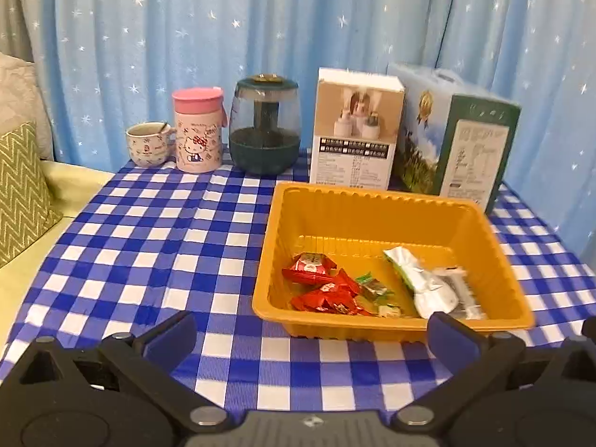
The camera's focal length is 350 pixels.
[INFO] farther from lens, the white-wrapped snack seen at x=433, y=295 or the green milk carton box seen at x=457, y=132: The green milk carton box
[INFO] the dark green jar seen at x=265, y=115 - width: 12.4 cm
